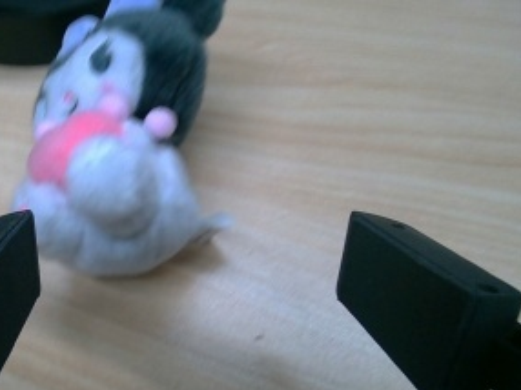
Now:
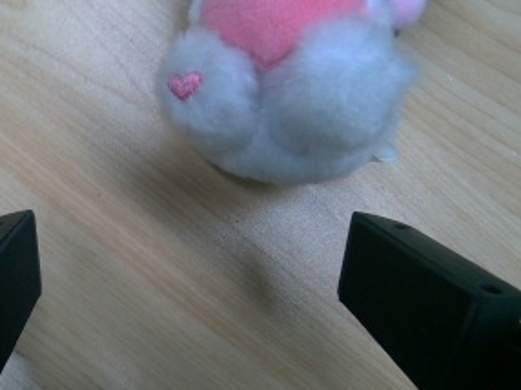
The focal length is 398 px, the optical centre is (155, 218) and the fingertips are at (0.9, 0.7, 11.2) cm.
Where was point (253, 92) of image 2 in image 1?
[65, 205]
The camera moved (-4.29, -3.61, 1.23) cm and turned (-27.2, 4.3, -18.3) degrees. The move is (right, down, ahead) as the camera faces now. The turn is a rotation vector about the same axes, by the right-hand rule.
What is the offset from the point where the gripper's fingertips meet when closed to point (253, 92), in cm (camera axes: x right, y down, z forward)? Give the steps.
Same point in image 1: (65, 205)
Lens distortion: small
With the camera's turn undone = (65, 205) rotated by (27.2, -4.3, 18.3) degrees = (60, -43)
Shift in x = 60 - 253 = -193 px
Pixels from centre = 60 - 155 = -95 px
Depth = (focal length * move right - pixels from centre * move ahead) / shift = (398 * (-4.29) - (-95) * 1.23) / (-193) = (-1707.42 - (-116.85)) / (-193) = -1590.57 / (-193) = 8.2 cm
Right of the camera = (x - centre x) * depth / focal length = (253 - 155) * 8.2 / 398 = 2.0 cm
Down from the camera = (y - centre y) * depth / focal length = (92 - 218) * 8.2 / 398 = -2.6 cm
Offset = (right, down, depth) - fingertips = (2.0, -2.6, 8.2) - (0.9, 0.7, 11.2) = (1.1, -3.3, -3.0) cm
Between the fingers? no
